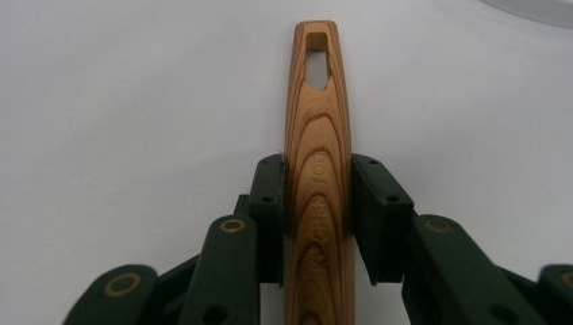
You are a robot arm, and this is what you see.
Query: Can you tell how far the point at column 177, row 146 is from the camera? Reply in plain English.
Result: Maybe 11.1 cm.
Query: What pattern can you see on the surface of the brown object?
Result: It has a wood-grain pattern of darker curved lines nested inside one another.
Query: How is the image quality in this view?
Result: Slightly soft and grainy, with dull lighting
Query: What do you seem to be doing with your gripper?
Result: Gripping a brown wood-grain handle
